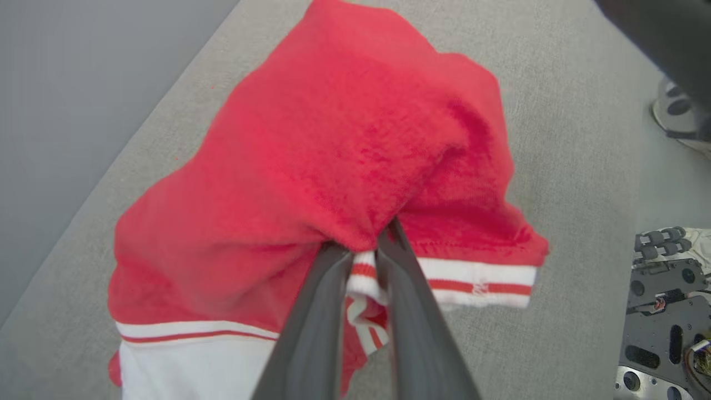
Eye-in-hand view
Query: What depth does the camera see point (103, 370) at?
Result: 7.1 in
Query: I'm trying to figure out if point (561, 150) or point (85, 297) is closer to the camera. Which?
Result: Point (85, 297)
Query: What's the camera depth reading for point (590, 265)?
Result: 9.5 in
